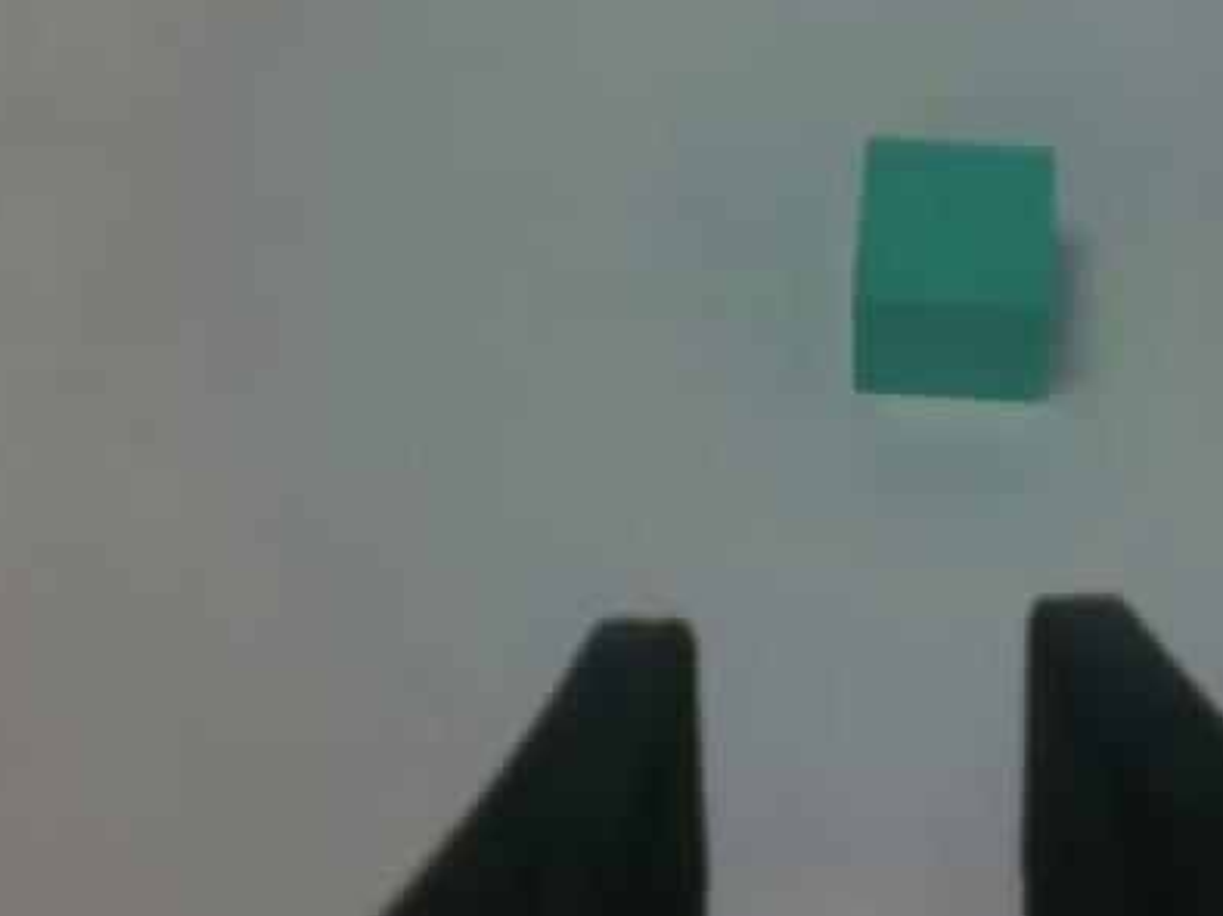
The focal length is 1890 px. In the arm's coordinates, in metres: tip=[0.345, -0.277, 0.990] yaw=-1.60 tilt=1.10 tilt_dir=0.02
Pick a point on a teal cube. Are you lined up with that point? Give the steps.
Teal cube: pixel (960, 271)
Going straight down, the gripper lands: below the picture
Error right in the picture ≈ 0.024 m
Error up in the picture ≈ 0.182 m
Picture right, in the arm's axes = (cos(yaw), sin(yaw)) = (cos(-1.60), sin(-1.60)) = (-0.029, -1.000)
Picture up, in the arm's axes = (-sin(yaw), cos(yaw)) = (1.000, -0.029)
Move = error right · picture right + error up · picture up = 0.024 · (-0.029, -1.000) + 0.182 · (1.000, -0.029) = (0.181, -0.029) m
Target = tip + move = (0.345, -0.277) + (0.181, -0.029) = (0.526, -0.306) m
Distance to move = √(0.181² + (-0.029)²) = 0.183 m
Lined up (within 0.02 m)? 0.183 ≥ 0.02, so no
